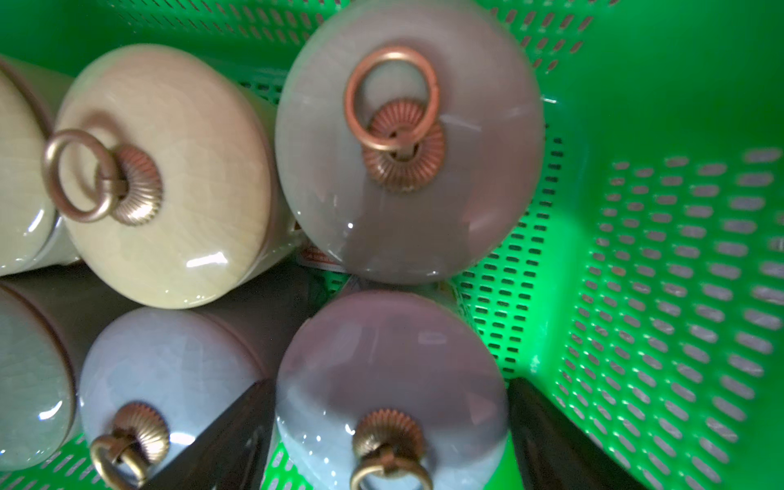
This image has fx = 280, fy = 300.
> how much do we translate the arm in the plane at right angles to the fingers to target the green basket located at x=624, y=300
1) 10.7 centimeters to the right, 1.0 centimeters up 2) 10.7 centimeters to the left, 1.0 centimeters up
1
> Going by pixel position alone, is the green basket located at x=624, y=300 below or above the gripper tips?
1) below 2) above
2
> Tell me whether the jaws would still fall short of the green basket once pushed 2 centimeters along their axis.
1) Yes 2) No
1
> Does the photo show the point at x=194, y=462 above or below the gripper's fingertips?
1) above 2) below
2
